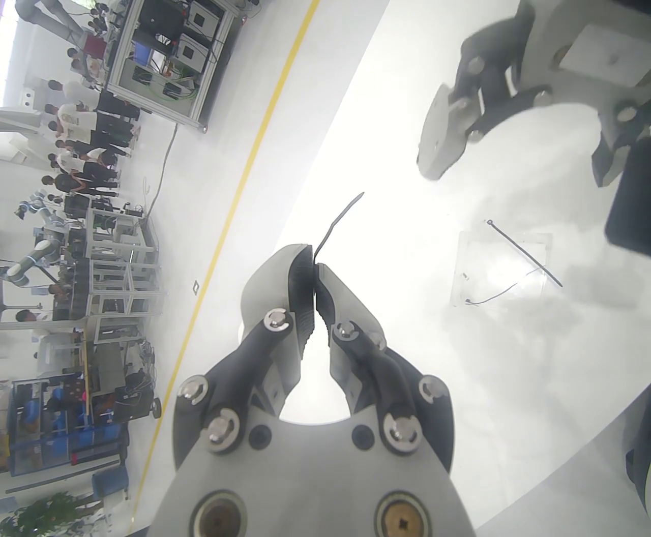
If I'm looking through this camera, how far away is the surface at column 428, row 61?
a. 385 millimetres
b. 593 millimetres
a

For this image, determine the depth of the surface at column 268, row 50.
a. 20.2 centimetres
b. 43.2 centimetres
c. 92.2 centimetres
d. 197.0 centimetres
d

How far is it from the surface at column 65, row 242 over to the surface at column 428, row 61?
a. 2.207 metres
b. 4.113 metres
b

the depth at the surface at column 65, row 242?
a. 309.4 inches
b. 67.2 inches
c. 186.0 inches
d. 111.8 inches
d

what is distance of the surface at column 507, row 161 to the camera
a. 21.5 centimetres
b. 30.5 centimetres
b

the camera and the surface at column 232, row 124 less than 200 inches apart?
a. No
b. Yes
b

